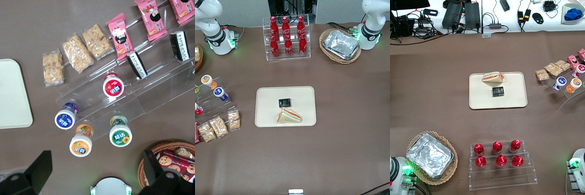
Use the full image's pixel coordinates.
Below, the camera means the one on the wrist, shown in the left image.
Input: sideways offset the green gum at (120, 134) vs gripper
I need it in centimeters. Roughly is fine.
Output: Right: 4 centimeters
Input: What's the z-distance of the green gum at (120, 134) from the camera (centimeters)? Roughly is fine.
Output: 38 centimeters
